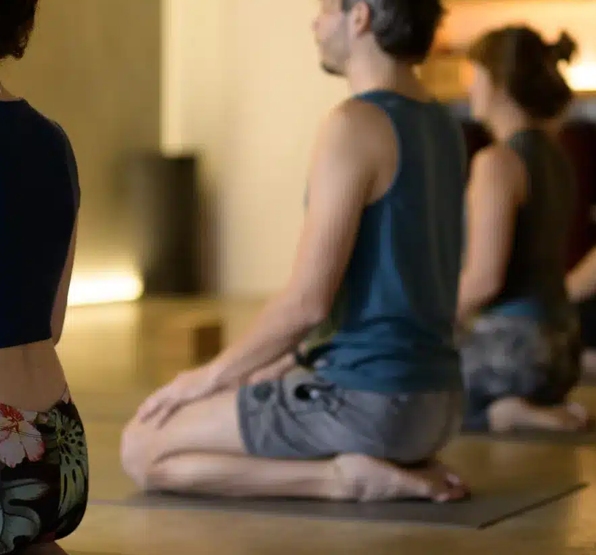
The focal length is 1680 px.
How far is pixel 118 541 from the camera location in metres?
2.59

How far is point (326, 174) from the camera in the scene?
2.81 metres

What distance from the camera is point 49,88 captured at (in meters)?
7.92

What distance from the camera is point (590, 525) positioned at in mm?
2785

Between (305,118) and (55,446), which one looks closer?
(55,446)

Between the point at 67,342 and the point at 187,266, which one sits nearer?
the point at 67,342

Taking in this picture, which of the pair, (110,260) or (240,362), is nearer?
(240,362)

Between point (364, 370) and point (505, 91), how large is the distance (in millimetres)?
1194

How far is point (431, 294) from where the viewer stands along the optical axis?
2898 millimetres

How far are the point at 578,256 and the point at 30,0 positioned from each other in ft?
16.1

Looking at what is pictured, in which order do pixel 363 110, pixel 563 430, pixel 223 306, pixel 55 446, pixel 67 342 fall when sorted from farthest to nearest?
pixel 223 306 > pixel 67 342 > pixel 563 430 > pixel 363 110 > pixel 55 446

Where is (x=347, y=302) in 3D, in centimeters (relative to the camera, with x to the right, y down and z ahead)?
(8, 4, 289)

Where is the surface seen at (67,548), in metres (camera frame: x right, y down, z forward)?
(-0.35, 0.41, 2.52)

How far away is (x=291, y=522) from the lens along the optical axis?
276cm

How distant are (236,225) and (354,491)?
6184 mm

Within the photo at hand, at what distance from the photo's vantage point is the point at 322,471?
2.93 metres

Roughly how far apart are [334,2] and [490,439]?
1249mm

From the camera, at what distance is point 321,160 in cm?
282

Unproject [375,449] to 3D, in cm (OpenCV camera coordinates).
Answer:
(13, 29, 291)

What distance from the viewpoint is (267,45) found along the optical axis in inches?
355

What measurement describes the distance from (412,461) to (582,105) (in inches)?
208

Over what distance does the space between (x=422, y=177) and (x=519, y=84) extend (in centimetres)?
106

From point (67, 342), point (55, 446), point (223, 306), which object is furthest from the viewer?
point (223, 306)
